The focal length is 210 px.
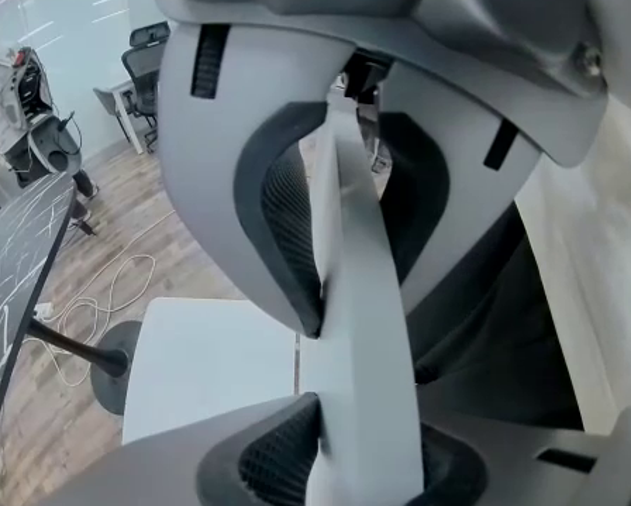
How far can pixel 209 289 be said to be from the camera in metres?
0.96

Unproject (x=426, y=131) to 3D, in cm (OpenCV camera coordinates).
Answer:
(4.7, -5.5, 8.3)

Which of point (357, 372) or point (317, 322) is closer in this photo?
point (357, 372)

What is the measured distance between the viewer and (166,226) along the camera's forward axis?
1198mm

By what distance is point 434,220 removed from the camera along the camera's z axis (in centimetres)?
8.2

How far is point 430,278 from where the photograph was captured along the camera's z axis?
8.7 cm

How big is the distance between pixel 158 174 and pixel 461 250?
83.42 inches

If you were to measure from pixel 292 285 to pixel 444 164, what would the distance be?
86 mm

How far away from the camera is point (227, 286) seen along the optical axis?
38.29 inches

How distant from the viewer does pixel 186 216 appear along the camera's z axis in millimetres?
90

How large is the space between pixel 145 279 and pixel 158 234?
0.31 m

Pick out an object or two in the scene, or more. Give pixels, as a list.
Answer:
- seat [207,365]

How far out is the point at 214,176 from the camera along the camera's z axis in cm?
9.1

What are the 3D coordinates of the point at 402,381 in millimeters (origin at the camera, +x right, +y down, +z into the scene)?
(27, 39, 54)

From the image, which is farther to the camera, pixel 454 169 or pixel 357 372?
pixel 454 169

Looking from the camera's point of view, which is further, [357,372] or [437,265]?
[437,265]

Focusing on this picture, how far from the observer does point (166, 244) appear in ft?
3.65

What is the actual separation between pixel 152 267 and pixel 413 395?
1331mm
